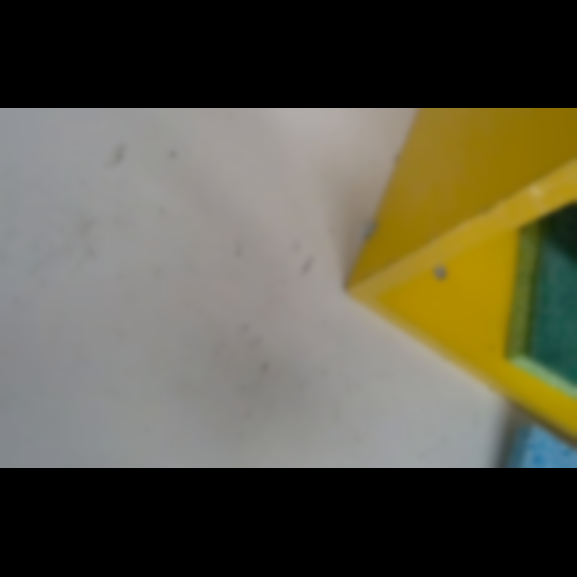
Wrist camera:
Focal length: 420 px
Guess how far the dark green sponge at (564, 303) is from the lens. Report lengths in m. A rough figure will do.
0.23
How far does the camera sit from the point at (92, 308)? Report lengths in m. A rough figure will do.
0.18
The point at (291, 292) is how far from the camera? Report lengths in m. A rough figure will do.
0.21
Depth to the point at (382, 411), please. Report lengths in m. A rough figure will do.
0.21
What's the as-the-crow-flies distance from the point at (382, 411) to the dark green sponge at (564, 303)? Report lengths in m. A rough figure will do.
0.13
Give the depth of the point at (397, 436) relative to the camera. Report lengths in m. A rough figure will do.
0.21
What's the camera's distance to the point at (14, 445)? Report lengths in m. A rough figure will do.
0.16
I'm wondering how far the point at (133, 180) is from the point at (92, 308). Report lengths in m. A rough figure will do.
0.06
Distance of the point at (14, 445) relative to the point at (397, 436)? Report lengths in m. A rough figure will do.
0.16
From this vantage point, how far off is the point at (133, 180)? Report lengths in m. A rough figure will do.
0.20
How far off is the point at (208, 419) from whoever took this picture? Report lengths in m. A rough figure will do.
0.19
